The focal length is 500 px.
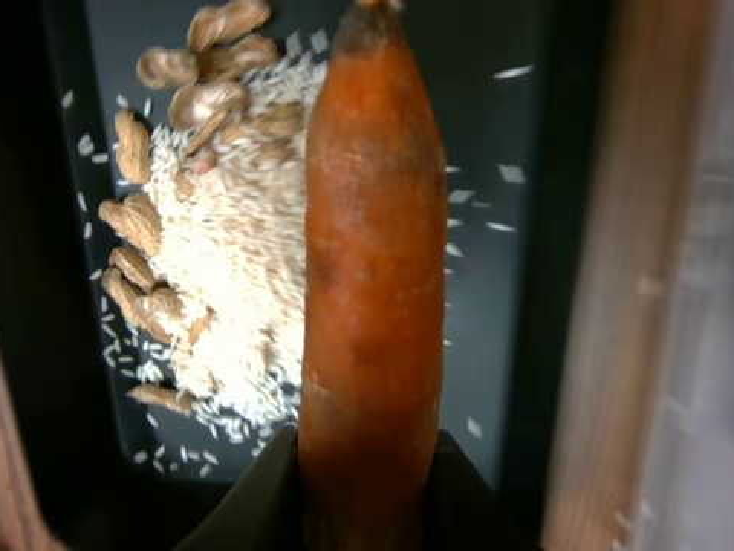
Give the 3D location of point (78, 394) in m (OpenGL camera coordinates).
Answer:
(-0.116, -0.048, -0.197)

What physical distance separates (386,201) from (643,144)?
13.3cm

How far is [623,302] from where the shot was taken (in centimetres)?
17.8

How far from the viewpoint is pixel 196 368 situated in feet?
0.644

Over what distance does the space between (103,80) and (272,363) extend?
11.9 centimetres

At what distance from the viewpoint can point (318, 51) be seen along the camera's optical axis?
164mm

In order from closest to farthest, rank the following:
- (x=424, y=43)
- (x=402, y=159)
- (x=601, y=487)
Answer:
(x=402, y=159) < (x=424, y=43) < (x=601, y=487)

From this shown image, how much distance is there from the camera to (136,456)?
0.222 m

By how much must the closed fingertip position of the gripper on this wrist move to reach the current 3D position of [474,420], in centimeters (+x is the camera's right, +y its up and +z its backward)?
(4.5, -2.4, -10.4)

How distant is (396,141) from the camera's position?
6.7 cm

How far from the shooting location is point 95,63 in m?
0.173

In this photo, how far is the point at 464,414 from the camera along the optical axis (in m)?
0.199

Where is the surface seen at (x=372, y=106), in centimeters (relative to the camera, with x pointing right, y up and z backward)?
(0.1, 2.3, -6.7)

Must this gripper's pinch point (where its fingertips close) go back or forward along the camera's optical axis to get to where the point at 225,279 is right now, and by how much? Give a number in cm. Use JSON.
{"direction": "forward", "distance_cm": 8.2}

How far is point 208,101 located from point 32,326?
0.102m

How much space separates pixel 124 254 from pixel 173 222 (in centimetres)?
2.6

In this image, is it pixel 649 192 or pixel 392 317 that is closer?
pixel 392 317

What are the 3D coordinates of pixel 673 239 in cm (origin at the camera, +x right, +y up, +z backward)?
(10.5, 1.2, -17.0)

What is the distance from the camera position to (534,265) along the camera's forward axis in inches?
7.01

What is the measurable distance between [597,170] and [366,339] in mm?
131

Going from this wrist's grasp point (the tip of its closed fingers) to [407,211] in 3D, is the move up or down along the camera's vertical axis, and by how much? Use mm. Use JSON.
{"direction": "up", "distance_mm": 43}

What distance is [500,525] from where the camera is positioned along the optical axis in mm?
60

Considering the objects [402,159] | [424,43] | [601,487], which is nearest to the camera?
[402,159]

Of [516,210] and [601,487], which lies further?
[601,487]

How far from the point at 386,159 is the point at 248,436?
0.177m

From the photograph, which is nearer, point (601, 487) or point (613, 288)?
point (613, 288)

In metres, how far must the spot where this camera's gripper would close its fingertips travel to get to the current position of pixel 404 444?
0.025
